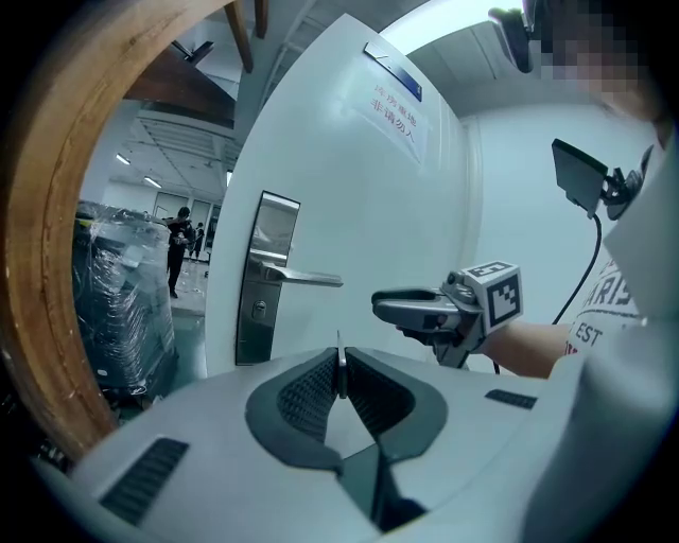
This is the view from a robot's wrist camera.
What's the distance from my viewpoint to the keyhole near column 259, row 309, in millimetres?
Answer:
It's 271 millimetres away.
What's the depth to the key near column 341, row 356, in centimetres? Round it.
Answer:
10 centimetres, roughly.
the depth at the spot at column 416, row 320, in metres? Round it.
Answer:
Roughly 0.18 metres.
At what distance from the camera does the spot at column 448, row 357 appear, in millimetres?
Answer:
The depth is 197 millimetres.
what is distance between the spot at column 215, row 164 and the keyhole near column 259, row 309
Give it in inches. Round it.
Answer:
It's about 132 inches.
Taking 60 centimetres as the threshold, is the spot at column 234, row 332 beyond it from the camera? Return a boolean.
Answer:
False
